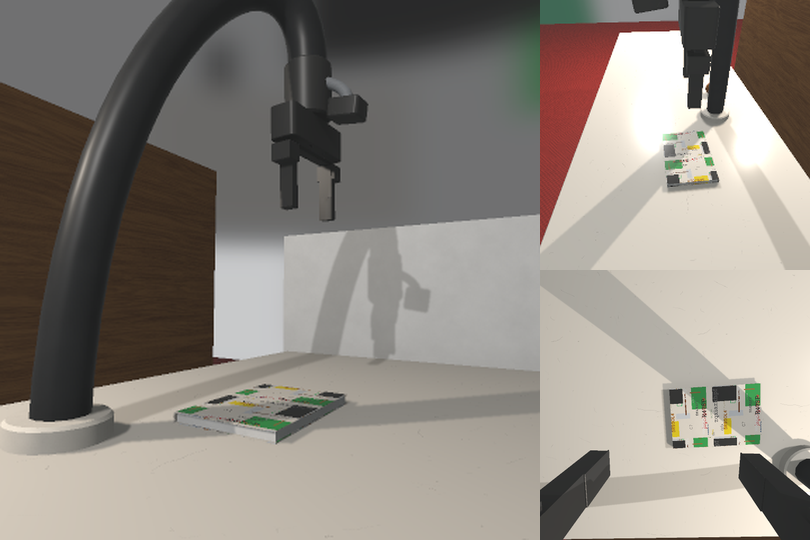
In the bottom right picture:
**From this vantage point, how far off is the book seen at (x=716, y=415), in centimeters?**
The book seen at (x=716, y=415) sits about 33.0 centimeters away.

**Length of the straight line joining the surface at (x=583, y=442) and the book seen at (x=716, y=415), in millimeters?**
Around 272 millimeters.

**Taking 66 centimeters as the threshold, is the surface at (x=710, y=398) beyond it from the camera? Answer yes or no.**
No.

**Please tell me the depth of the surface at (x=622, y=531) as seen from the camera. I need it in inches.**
14.7 inches, roughly.

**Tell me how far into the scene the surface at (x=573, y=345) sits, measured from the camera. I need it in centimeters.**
33.1 centimeters.

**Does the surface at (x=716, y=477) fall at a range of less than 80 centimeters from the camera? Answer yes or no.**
Yes.

